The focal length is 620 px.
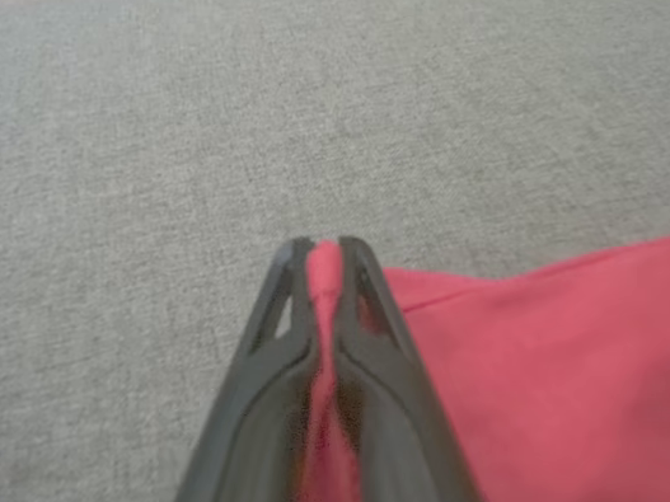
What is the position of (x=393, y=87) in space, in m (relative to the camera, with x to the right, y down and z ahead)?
(0.018, -0.050, 0.187)

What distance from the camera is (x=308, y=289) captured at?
0.093 m

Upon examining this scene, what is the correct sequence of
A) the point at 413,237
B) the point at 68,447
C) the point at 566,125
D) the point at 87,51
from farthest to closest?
the point at 87,51 > the point at 566,125 > the point at 413,237 > the point at 68,447

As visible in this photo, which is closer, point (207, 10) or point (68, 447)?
point (68, 447)

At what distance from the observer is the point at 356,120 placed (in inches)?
6.96

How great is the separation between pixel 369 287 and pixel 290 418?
0.025m

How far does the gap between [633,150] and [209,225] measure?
11.3cm

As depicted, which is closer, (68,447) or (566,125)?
(68,447)

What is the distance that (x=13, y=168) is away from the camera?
169 mm

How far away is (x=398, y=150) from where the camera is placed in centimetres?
16.7

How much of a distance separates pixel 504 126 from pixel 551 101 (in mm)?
19

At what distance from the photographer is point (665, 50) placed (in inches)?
7.74

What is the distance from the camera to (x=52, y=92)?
7.73 inches

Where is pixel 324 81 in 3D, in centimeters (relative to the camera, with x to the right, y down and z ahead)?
(-0.3, -5.3, 19.1)

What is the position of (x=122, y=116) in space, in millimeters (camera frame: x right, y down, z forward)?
(-64, -41, 183)

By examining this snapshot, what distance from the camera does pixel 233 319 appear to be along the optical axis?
13.3 cm

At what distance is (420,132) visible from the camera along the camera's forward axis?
0.172m

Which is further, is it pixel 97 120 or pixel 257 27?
pixel 257 27

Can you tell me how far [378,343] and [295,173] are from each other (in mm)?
88

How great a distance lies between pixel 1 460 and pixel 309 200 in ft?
0.281

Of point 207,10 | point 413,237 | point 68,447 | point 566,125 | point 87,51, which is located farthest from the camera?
point 207,10

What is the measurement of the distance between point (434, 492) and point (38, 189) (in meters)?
0.138

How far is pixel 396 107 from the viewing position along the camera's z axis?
18.1 centimetres
